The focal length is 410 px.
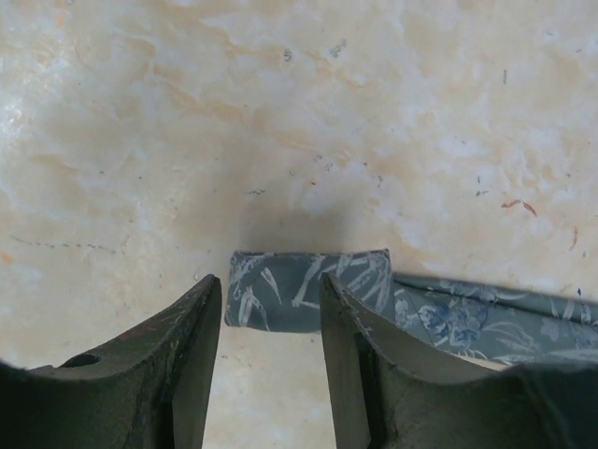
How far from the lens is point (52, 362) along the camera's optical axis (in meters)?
0.201

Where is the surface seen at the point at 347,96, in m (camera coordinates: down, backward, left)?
(-0.064, -0.205, -0.024)

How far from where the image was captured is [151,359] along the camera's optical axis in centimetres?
7.2

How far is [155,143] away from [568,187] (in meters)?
0.226

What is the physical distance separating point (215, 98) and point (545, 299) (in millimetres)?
214

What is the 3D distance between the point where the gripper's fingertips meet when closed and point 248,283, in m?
0.032

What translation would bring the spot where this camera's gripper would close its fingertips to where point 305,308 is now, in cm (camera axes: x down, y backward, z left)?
(1.5, -2.7, -1.3)

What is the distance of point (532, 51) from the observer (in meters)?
0.218

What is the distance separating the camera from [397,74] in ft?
0.682

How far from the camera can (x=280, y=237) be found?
21.0cm

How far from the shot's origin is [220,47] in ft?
0.631

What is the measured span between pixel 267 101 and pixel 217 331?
0.384 feet

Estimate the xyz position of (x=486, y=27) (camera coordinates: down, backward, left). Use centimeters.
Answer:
(-10.2, -21.2, -9.7)

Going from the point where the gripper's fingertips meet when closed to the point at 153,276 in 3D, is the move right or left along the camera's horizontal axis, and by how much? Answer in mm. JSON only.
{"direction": "left", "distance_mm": 63}

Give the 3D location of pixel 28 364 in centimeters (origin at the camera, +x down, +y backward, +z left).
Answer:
(7.2, -19.9, 13.9)

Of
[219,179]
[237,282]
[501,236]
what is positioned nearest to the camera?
[237,282]

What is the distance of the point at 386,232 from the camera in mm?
219

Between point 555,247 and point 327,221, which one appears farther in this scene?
point 555,247

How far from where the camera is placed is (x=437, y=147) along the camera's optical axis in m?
0.217

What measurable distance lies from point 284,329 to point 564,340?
6.63 inches

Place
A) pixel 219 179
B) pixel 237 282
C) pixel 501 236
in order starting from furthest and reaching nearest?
1. pixel 501 236
2. pixel 219 179
3. pixel 237 282

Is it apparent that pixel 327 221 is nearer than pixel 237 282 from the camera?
No

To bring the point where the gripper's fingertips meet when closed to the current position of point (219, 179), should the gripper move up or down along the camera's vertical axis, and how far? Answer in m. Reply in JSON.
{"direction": "up", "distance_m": 0.044}

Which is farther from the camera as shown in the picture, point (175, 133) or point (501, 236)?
point (501, 236)

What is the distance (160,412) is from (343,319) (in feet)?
0.161

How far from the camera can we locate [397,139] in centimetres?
21.3

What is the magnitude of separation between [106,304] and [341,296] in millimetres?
140
